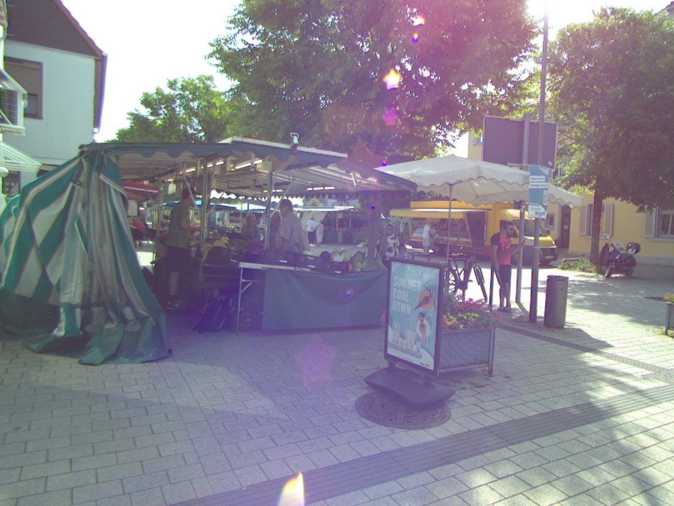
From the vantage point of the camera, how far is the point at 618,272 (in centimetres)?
1755

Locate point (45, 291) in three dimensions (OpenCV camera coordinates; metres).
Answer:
(-3.30, 0.42, 5.67)

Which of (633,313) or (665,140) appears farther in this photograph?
(665,140)

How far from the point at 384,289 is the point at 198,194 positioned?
398cm

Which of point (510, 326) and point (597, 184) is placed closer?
point (510, 326)

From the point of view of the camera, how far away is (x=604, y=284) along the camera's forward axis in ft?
46.9

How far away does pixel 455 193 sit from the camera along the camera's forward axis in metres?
11.1

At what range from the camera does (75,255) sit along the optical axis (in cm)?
522

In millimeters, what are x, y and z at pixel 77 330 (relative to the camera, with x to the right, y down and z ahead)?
(-2676, 764, 5162)

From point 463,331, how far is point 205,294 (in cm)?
413

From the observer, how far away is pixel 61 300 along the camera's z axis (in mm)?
5397

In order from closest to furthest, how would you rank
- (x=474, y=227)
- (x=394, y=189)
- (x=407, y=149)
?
1. (x=394, y=189)
2. (x=407, y=149)
3. (x=474, y=227)

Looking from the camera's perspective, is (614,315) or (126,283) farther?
(614,315)

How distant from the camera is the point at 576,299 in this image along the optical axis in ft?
36.4

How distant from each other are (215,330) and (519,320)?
491cm

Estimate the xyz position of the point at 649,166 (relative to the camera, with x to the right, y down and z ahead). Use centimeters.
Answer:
(1119, -298, 1684)

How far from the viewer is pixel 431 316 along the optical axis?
408 centimetres

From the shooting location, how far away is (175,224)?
24.7 ft

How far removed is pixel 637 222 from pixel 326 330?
2319 cm

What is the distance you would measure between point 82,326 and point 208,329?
56.9 inches

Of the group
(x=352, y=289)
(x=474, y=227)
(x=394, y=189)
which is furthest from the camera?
(x=474, y=227)

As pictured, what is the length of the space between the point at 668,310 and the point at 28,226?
9012 mm

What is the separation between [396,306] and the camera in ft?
14.2
